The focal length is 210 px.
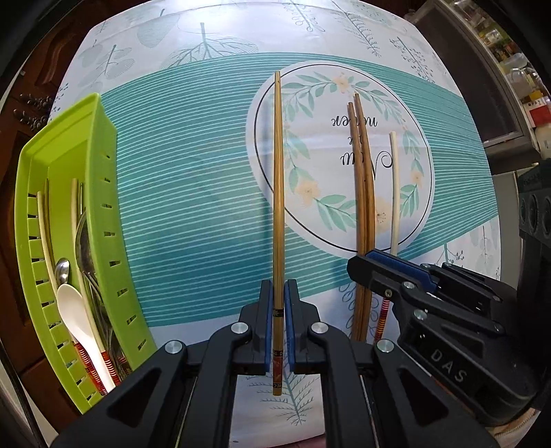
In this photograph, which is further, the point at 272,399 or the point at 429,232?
the point at 429,232

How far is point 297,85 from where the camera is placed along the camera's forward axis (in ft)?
0.53

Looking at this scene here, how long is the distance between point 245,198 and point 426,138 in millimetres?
227

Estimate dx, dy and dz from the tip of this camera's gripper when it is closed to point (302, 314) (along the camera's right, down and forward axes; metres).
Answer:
(0.013, 0.003, -0.041)

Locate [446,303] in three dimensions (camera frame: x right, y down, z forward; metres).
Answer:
(0.088, 0.037, 0.077)

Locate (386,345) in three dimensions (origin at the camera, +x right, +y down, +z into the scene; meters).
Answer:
(0.043, 0.043, 0.064)

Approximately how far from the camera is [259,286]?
0.15 metres

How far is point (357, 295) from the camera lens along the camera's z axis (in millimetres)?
160

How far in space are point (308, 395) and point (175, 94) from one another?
304 mm

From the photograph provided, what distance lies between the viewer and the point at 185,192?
0.14 m

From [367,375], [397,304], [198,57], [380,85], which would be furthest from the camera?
[380,85]

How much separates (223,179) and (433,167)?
231mm

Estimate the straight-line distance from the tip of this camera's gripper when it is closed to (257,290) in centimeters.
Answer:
2.7

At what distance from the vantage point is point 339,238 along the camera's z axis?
6.43 inches

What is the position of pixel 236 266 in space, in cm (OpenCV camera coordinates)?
(-2.7, 2.6, 15.0)

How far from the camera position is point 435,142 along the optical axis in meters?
0.19

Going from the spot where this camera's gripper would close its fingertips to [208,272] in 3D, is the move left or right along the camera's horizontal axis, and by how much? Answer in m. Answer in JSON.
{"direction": "left", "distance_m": 0.048}

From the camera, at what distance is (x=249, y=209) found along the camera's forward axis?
0.500 feet

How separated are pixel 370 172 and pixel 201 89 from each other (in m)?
0.16

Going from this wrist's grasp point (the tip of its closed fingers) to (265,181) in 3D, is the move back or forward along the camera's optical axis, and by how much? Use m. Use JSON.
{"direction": "forward", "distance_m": 0.024}

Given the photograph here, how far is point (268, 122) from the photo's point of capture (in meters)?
0.16

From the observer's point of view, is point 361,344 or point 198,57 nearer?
point 361,344

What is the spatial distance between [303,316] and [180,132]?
15.7 centimetres

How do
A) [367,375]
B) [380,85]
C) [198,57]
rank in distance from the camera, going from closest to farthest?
[367,375] < [198,57] < [380,85]

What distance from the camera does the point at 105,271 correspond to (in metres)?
0.10

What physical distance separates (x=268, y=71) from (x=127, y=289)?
21.8 centimetres
